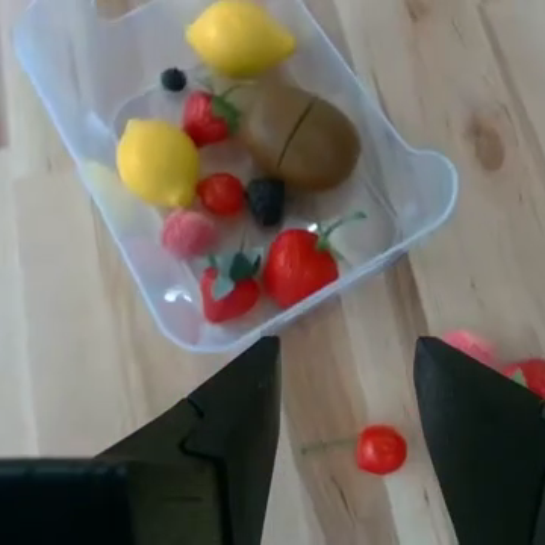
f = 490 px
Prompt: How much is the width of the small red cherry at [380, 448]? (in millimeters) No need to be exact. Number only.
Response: 24

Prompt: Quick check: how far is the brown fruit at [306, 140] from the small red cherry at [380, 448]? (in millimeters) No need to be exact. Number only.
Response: 156

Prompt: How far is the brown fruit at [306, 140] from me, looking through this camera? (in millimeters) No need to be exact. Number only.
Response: 245

